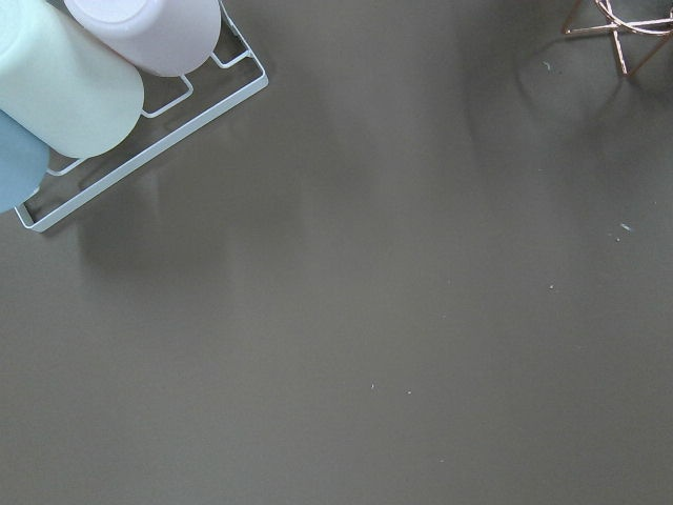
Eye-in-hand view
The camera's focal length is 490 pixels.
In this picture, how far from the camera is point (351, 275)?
Approx. 375 millimetres.
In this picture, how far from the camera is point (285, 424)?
Approx. 361 millimetres.
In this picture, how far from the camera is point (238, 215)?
Approx. 390 millimetres.
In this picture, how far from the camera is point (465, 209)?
Approx. 377 millimetres.
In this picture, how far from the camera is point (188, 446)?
Approx. 363 millimetres.
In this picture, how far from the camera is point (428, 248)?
Approx. 374 millimetres.
